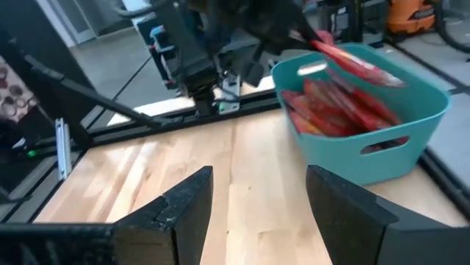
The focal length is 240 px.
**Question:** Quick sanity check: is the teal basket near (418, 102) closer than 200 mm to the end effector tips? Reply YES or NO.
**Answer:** NO

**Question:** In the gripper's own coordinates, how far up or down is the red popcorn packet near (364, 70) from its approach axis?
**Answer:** 24 mm up

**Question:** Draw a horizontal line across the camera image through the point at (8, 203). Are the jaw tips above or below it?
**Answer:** above

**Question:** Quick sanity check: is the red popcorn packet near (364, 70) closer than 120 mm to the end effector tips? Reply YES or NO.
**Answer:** NO

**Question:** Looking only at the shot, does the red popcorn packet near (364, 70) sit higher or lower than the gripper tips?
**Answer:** higher

